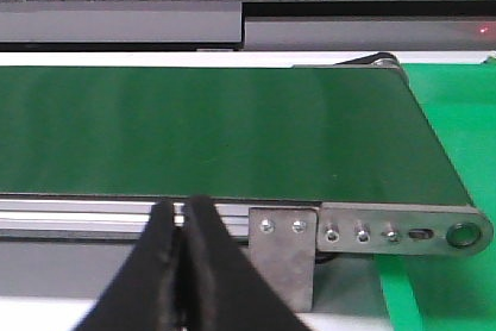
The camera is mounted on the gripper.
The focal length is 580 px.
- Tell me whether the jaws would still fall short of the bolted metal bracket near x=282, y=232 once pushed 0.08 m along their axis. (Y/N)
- Y
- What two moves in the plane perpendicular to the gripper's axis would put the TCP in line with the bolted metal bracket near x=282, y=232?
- You'd move 48 mm to the right and 101 mm down.
